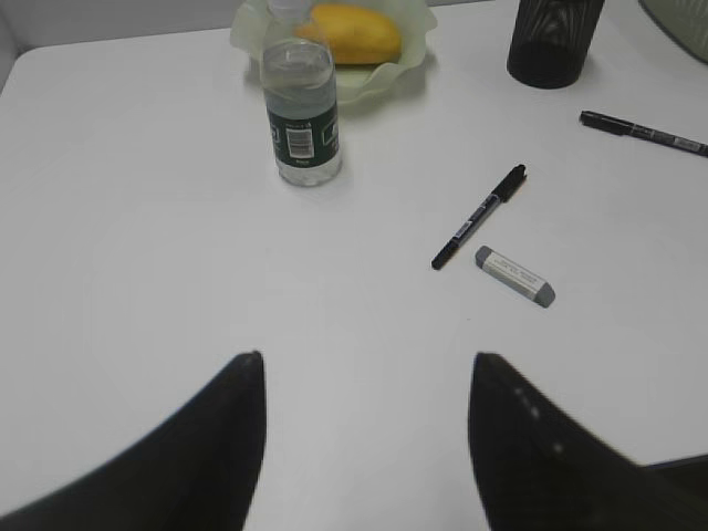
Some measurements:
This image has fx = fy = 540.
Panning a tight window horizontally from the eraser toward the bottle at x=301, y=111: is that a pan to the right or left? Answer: left
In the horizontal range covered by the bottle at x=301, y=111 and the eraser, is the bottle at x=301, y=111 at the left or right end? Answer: left
